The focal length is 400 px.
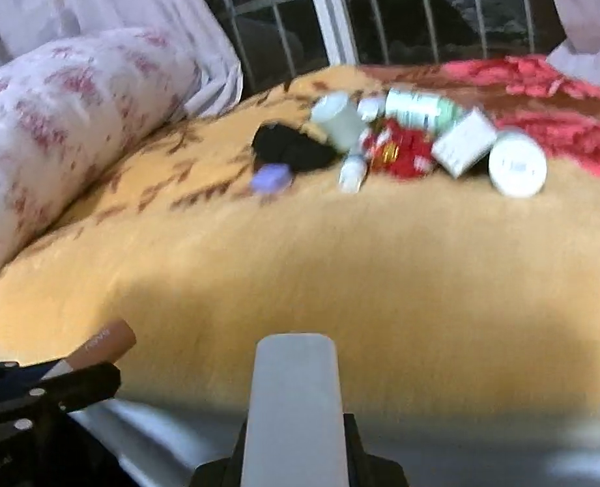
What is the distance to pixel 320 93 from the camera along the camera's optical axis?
27.35 inches

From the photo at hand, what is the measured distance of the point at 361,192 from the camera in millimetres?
340

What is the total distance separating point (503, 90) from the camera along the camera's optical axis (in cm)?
54.7

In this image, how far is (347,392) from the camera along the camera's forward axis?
0.17 meters

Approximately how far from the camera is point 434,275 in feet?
0.60

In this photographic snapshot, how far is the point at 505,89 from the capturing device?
548 mm

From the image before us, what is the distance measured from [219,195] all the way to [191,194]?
0.146 feet

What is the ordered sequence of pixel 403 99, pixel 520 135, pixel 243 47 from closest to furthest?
pixel 520 135 < pixel 403 99 < pixel 243 47

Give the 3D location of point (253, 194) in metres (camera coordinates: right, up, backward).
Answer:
(-0.046, 0.050, -0.395)

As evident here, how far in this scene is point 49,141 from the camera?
462 mm

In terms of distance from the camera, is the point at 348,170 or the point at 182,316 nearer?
the point at 182,316

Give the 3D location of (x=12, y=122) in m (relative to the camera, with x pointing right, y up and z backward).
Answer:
(-0.371, 0.184, -0.415)

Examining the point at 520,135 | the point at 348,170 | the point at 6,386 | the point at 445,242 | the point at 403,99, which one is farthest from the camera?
the point at 403,99

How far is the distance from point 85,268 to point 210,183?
0.604 ft

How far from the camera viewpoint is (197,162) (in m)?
0.51

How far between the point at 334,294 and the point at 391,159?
0.639ft

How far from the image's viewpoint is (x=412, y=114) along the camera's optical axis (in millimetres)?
415

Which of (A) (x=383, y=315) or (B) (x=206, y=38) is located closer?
(A) (x=383, y=315)

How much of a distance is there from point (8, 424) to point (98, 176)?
22.88 inches

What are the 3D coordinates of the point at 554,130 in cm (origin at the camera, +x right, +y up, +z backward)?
(29.2, 15.0, -39.0)

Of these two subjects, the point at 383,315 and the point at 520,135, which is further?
the point at 520,135

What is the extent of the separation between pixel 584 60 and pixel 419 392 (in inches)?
28.00

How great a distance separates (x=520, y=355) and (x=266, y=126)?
33.0 cm
